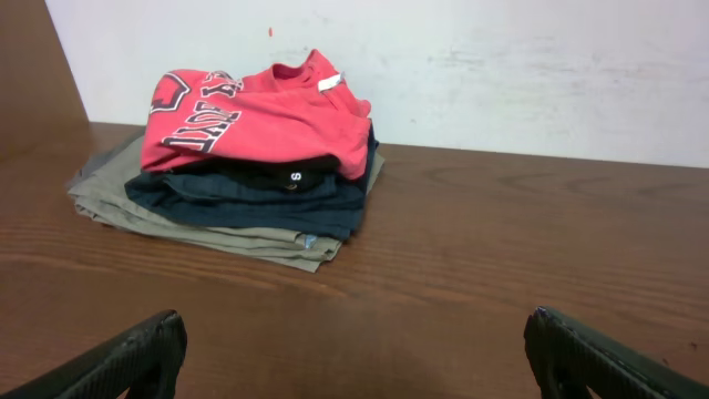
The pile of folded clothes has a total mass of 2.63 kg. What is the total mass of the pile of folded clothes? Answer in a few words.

2.63 kg

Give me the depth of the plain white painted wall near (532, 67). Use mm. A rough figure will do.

The plain white painted wall near (532, 67) sits about 525 mm away.

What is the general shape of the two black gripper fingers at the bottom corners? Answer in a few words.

Long and tapered

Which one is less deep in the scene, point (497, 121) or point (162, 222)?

Point (162, 222) is closer.

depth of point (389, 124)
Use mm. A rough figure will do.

Around 601 mm.

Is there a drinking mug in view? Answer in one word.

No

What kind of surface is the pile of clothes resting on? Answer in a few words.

A brown wood-grain surface

